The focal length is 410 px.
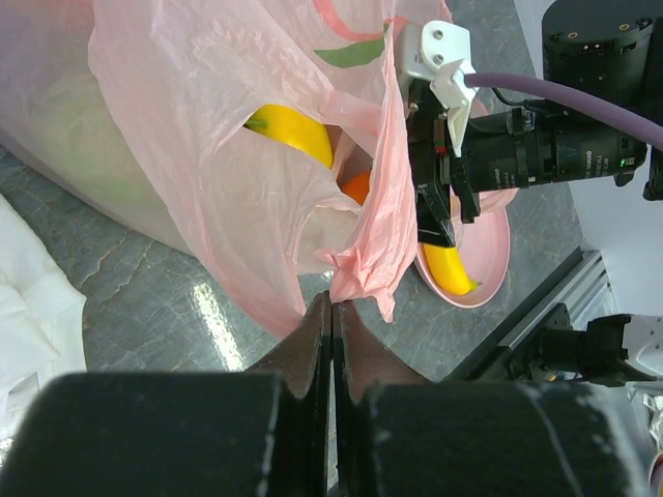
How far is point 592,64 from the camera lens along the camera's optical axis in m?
0.211

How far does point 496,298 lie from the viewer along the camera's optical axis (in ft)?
1.929

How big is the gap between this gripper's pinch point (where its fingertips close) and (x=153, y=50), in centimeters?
14.2

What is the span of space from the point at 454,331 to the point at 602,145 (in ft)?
1.054

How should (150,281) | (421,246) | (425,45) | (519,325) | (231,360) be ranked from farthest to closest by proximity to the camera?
1. (519,325)
2. (421,246)
3. (231,360)
4. (150,281)
5. (425,45)

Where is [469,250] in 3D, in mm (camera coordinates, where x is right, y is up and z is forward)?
(180, 0, 551)

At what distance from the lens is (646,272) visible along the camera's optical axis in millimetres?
770

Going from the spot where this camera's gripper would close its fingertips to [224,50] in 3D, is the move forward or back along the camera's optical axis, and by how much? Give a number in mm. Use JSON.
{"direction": "forward", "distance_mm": 32}

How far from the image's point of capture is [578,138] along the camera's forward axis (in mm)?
256

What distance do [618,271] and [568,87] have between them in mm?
739

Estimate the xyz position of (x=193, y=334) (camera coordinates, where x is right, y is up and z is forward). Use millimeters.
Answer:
(-118, -69, 331)

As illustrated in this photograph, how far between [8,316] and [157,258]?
0.334ft

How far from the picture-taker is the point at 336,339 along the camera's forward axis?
0.101 meters

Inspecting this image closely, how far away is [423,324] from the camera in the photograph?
49.1 cm

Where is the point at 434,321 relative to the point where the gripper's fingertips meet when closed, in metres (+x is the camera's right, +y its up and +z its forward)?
(0.122, -0.070, 0.354)

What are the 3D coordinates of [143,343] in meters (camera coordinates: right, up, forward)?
(-0.148, -0.071, 0.309)

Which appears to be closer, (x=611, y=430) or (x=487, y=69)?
(x=611, y=430)

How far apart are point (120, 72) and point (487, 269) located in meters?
0.492

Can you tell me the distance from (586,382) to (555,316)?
5.06 inches

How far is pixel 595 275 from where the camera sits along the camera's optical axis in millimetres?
786

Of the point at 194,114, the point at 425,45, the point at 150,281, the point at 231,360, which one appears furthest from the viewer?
the point at 231,360

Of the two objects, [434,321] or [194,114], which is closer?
[194,114]

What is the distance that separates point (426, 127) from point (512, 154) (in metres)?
0.064

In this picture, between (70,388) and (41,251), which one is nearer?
(70,388)

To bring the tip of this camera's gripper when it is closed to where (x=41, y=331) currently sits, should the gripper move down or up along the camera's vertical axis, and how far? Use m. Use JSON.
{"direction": "down", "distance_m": 0.034}

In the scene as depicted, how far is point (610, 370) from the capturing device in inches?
20.61

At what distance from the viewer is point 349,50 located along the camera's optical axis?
204 millimetres
